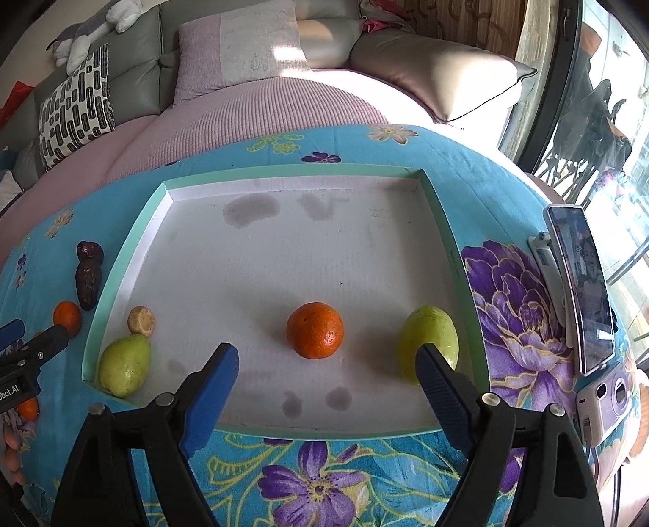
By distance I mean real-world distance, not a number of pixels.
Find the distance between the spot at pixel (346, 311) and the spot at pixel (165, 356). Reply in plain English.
Roughly 5.7 inches.
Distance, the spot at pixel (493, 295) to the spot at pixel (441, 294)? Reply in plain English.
approx 2.0 inches
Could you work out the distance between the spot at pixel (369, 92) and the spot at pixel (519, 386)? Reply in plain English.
About 22.1 inches.
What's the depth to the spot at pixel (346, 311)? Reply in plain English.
About 7.3 inches.
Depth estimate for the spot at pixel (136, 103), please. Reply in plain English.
Depth: 24.8 inches.
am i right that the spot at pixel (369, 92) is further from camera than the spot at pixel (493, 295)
yes
